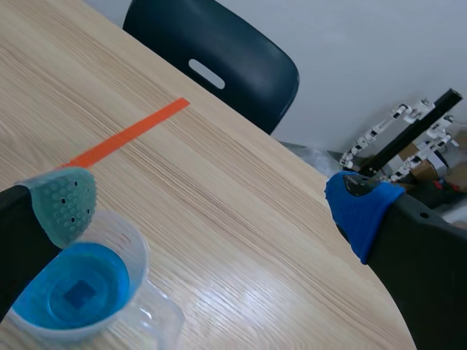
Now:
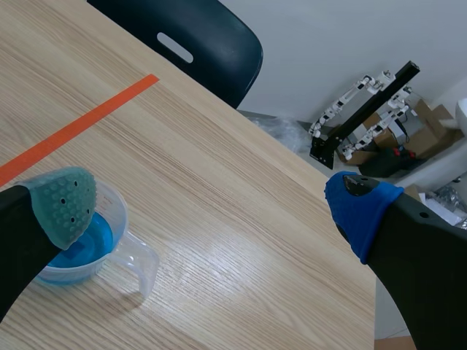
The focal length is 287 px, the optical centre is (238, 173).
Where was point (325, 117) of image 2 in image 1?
[358, 147]
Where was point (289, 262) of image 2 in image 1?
[337, 317]
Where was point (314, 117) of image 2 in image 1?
[345, 146]
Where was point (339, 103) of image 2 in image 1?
[373, 133]
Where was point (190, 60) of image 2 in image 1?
[222, 87]
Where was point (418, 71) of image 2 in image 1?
[460, 98]
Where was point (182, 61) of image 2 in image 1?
[214, 87]
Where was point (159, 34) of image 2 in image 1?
[191, 61]
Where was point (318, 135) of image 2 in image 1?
[350, 165]
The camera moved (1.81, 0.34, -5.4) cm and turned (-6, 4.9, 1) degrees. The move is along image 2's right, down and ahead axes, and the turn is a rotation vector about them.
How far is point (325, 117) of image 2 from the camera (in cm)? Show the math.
Same point in image 1: (358, 147)
Lens distortion: small
With the camera's turn undone = (358, 147) rotated by (6, -4.9, -1) degrees = (331, 116)
Parallax in x = 331 - 325 = 6 px, too small to triangulate
Depth ≈ 182.1 cm
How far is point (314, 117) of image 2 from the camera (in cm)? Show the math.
Same point in image 1: (345, 146)
Lens distortion: small
With the camera's turn undone = (345, 146) rotated by (6, -4.9, -1) degrees = (319, 115)
Parallax in x = 319 - 314 = 5 px, too small to triangulate
Depth ≈ 189.4 cm
